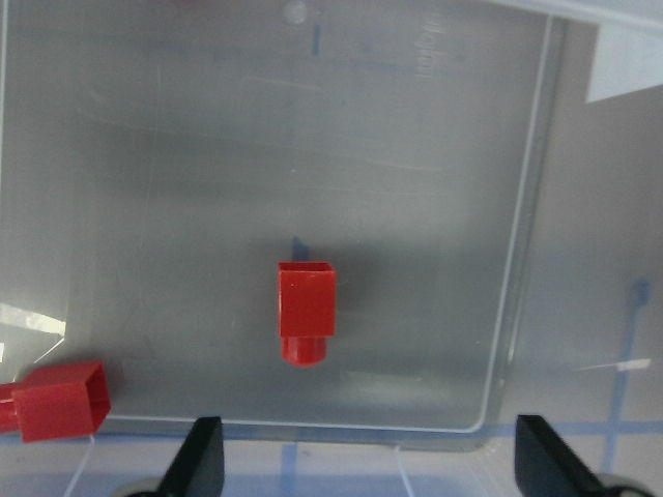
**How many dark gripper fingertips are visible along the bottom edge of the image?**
Two.

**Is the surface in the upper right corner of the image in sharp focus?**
No, it appears somewhat blurred.

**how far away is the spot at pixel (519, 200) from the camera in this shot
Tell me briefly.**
It's about 0.310 metres away.

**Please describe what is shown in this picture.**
The picture shows a clear plastic container resting on a light surface marked with blue lines, with red plastic blocks in view and dark gripper fingers at the bottom edge.

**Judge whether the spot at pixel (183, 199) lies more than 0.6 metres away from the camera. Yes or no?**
No.

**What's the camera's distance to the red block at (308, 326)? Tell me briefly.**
0.261 metres or so.

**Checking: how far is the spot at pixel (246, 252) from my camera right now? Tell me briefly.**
Roughly 0.289 metres.

